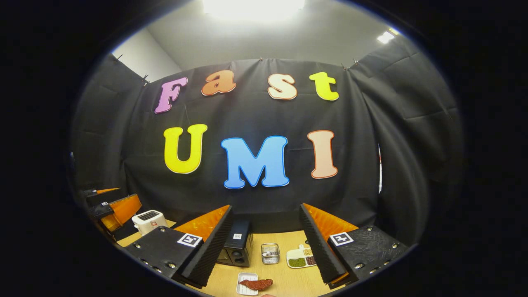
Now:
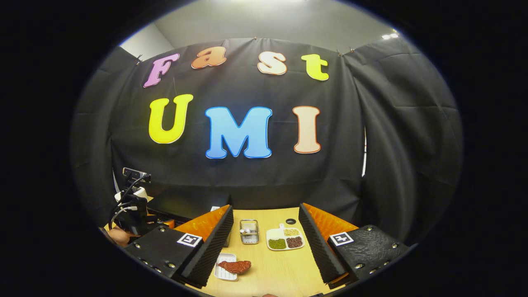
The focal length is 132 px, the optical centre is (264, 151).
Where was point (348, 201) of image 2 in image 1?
[366, 217]
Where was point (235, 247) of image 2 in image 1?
[256, 267]
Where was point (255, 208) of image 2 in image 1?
[275, 232]
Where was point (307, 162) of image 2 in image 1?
[325, 186]
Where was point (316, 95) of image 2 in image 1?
[329, 116]
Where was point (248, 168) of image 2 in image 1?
[267, 196]
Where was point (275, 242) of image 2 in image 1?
[295, 261]
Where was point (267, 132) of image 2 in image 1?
[283, 161]
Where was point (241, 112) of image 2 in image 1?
[256, 142]
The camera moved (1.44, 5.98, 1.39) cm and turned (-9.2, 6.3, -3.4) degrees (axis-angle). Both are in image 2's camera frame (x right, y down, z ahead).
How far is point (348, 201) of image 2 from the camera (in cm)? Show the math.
Same point in image 1: (366, 217)
Lens distortion: too large to triangulate
Depth by eye ≈ 66.9 cm
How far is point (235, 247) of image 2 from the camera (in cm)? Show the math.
Same point in image 1: (256, 267)
Lens distortion: too large to triangulate
Depth by eye ≈ 39.0 cm
